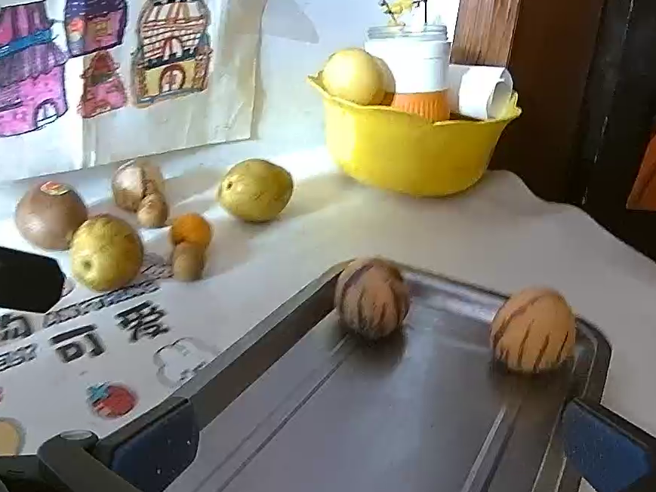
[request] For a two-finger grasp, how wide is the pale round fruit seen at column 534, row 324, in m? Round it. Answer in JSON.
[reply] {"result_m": 0.05}
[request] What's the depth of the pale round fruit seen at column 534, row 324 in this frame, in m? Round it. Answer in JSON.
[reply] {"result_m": 0.31}
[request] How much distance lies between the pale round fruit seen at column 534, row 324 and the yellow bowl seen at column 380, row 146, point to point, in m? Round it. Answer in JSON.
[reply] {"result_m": 0.25}
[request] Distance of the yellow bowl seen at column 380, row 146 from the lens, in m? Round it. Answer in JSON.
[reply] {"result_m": 0.50}
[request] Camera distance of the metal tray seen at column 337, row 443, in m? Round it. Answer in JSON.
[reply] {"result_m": 0.28}
